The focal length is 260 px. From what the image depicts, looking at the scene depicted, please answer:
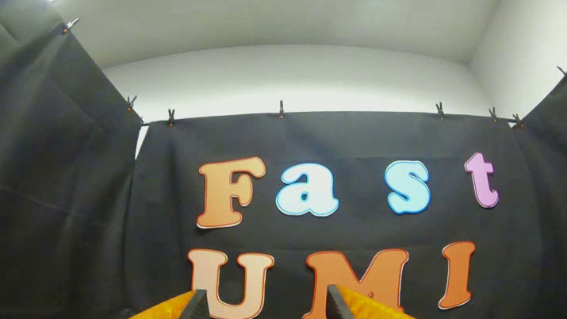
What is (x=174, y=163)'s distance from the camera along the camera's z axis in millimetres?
621

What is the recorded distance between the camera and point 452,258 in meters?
0.464

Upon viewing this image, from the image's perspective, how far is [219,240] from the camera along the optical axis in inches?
21.21

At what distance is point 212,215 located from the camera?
1.880 feet

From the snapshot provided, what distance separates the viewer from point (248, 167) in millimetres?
613
